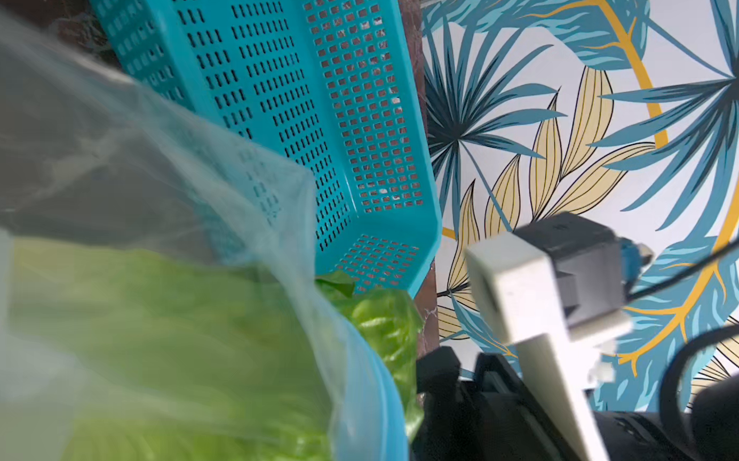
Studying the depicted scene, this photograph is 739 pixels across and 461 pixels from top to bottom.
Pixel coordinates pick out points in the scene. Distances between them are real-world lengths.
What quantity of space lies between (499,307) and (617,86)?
0.617m

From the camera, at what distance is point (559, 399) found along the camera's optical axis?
13.4 cm

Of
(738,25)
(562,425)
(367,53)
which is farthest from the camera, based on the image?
(738,25)

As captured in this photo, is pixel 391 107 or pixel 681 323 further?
pixel 681 323

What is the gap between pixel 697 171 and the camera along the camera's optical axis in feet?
1.699

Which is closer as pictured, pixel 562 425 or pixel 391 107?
pixel 562 425

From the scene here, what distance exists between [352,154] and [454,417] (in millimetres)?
319

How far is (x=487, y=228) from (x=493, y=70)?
0.279 metres

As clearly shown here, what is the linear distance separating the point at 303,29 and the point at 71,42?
0.217 m

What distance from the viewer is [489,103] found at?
66.9 centimetres

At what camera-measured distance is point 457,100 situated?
701mm

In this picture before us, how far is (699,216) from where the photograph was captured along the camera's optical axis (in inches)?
20.54

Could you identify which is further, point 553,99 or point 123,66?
point 553,99

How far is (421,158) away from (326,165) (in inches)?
4.41

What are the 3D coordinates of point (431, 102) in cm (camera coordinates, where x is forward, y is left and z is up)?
(73.1, -12.9, 24.7)

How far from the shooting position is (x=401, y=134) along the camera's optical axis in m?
0.413

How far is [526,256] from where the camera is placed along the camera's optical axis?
0.118 metres

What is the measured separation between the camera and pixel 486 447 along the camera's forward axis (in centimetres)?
16.2

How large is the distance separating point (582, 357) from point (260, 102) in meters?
0.323

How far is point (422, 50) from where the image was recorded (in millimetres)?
676

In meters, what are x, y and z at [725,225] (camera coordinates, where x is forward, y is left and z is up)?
(0.507, -0.522, 0.008)

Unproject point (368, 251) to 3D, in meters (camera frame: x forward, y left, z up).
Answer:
(0.439, 0.000, -0.024)

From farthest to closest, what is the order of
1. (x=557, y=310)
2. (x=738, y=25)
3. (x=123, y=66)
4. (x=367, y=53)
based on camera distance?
(x=738, y=25), (x=367, y=53), (x=123, y=66), (x=557, y=310)
